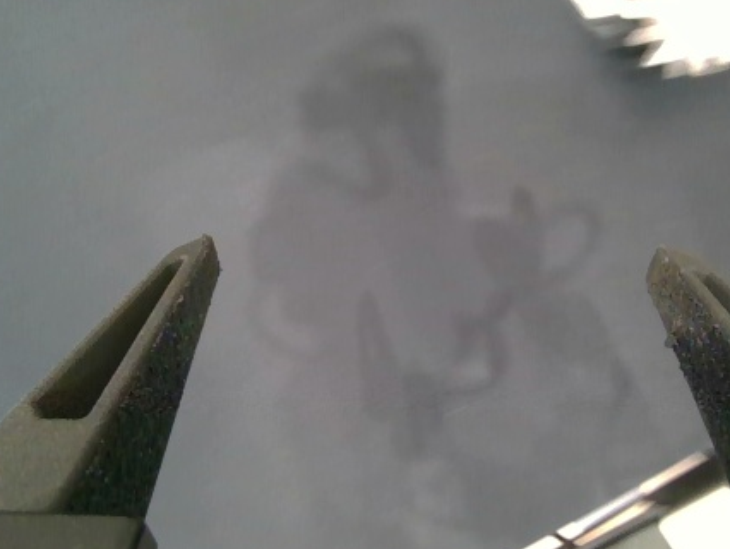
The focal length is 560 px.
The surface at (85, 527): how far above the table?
approx. 19.8 cm
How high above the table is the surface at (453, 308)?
approx. 0.0 cm
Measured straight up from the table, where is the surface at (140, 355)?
approx. 16.8 cm
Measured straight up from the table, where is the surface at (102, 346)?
approx. 16.5 cm
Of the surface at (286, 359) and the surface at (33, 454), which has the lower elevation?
the surface at (286, 359)
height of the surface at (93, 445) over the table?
approx. 18.5 cm
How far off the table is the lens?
approx. 24.7 cm
